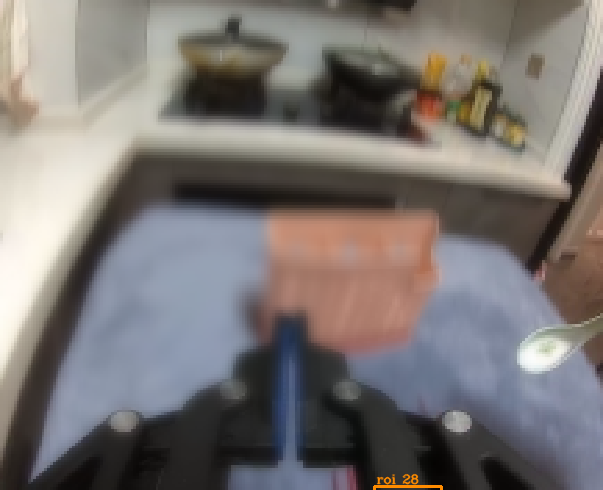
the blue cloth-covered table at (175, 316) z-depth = 39.1 centimetres
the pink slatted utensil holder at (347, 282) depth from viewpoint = 31.6 centimetres
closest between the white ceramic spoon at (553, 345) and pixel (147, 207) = The white ceramic spoon at (553, 345)
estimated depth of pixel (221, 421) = 6.9 centimetres
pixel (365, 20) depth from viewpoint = 108.0 centimetres
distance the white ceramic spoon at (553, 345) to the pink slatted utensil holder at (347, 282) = 20.2 centimetres
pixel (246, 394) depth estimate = 7.7 centimetres
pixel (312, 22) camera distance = 106.7 centimetres
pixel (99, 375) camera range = 30.8 centimetres
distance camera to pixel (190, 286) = 43.4 centimetres
